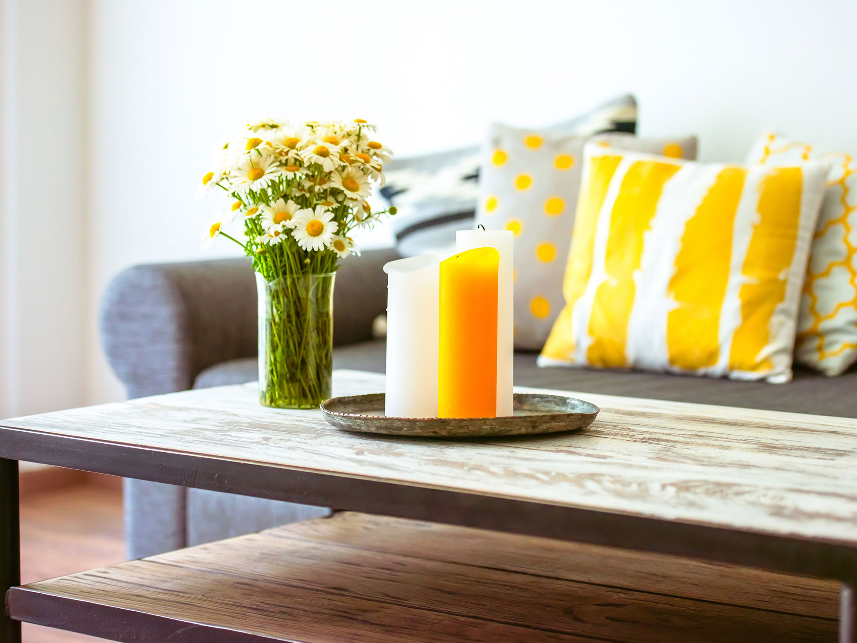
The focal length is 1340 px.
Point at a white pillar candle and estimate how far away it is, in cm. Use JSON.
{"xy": [503, 305], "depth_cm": 149.6}
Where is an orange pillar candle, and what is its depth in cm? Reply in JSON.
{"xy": [468, 333], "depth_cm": 146.7}
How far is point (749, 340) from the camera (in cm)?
211.4
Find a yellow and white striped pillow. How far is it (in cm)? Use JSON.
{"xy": [685, 265], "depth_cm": 216.2}
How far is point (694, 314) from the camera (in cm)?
213.9
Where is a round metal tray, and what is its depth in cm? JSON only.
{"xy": [516, 423], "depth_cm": 143.0}
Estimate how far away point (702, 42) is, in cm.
272.5
